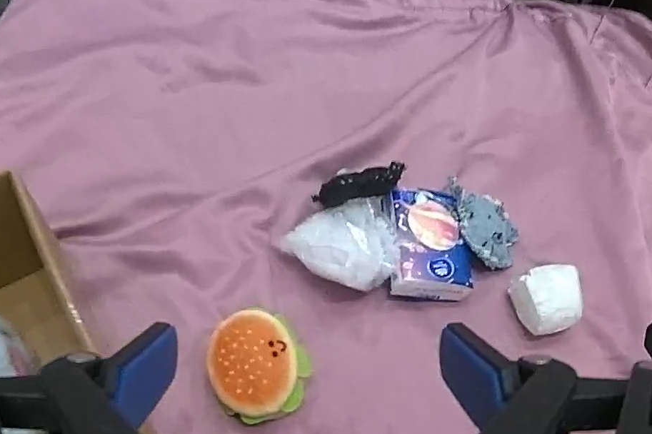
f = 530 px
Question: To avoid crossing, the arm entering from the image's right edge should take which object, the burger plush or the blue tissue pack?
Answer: the blue tissue pack

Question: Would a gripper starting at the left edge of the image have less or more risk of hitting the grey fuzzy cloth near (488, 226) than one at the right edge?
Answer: less

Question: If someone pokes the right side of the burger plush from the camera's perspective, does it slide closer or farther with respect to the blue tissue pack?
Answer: farther

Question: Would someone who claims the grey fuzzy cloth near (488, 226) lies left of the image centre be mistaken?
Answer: yes

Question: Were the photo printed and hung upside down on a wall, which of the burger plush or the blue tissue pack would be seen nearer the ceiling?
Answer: the burger plush

